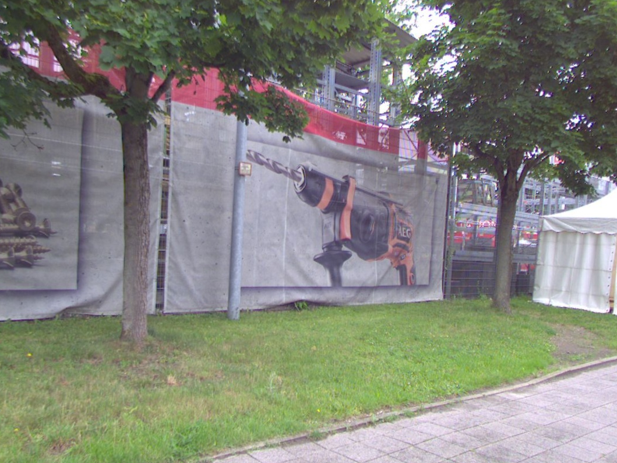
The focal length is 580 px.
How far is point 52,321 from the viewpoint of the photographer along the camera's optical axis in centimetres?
772

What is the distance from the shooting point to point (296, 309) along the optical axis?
11022mm

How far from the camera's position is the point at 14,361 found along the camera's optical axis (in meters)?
5.26

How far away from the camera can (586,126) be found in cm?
1127

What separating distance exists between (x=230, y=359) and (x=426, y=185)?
344 inches

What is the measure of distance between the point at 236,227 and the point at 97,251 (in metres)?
2.22

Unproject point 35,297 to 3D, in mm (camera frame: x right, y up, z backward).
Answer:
(-3818, -879, -7831)

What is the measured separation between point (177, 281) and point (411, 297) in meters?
6.31

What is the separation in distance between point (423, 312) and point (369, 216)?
2.47 metres

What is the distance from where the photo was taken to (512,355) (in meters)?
7.72

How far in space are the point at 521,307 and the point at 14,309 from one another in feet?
37.9

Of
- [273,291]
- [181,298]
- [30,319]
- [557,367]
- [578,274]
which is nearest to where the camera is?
[557,367]

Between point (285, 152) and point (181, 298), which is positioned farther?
point (285, 152)

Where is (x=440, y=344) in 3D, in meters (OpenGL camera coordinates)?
(1.86, -1.55, -8.26)

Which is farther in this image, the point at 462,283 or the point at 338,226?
the point at 462,283

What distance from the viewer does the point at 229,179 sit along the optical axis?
10.1m

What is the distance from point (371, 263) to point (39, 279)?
7070mm

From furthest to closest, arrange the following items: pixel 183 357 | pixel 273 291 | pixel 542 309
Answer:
1. pixel 542 309
2. pixel 273 291
3. pixel 183 357

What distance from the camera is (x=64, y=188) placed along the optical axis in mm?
8108

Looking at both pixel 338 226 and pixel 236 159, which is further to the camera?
pixel 338 226

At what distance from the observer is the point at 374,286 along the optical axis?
12.8m

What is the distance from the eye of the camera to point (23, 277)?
7.72 meters

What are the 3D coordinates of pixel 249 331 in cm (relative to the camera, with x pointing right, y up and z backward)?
(-83, -136, -804)
